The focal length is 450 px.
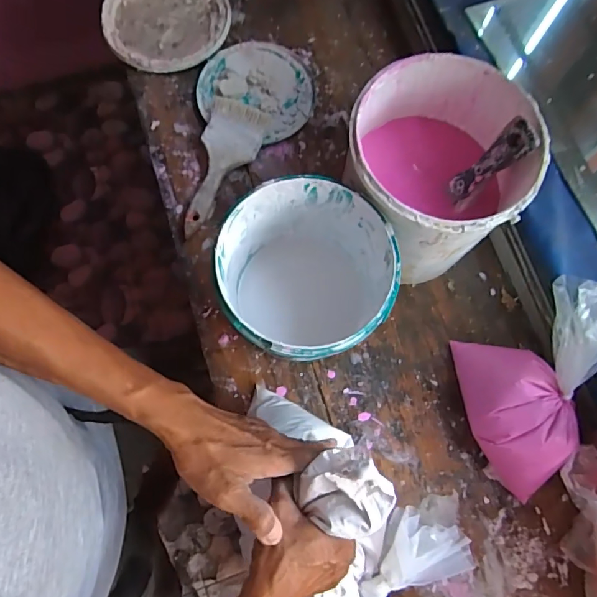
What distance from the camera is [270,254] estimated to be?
0.699 meters

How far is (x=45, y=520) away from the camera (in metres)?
0.280

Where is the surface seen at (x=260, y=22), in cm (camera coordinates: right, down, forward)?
(-5.7, -41.7, 67.8)

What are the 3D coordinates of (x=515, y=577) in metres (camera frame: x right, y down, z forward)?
(0.236, 0.303, 0.487)

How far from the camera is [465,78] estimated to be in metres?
0.455

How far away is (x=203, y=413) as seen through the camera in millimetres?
353

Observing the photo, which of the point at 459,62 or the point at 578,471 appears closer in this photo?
the point at 459,62

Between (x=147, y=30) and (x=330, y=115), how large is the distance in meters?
0.299

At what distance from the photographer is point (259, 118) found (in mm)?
605

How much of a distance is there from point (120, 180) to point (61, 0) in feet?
1.571

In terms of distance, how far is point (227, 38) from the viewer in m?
0.655

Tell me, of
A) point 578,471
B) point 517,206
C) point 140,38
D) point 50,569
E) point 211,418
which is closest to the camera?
point 50,569

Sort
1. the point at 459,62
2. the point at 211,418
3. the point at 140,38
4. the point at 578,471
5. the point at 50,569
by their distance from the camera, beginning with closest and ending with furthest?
1. the point at 50,569
2. the point at 211,418
3. the point at 459,62
4. the point at 578,471
5. the point at 140,38

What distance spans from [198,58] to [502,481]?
0.683m

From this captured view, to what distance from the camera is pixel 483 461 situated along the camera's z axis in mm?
518

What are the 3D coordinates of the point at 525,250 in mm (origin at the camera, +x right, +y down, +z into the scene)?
(276, -59, 546)

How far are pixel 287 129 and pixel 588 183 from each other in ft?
2.677

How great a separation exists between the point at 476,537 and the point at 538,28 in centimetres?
117.0

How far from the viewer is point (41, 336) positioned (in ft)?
1.010

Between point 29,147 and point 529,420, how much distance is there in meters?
1.613

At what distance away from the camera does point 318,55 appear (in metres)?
0.663

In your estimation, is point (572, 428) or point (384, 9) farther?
point (384, 9)
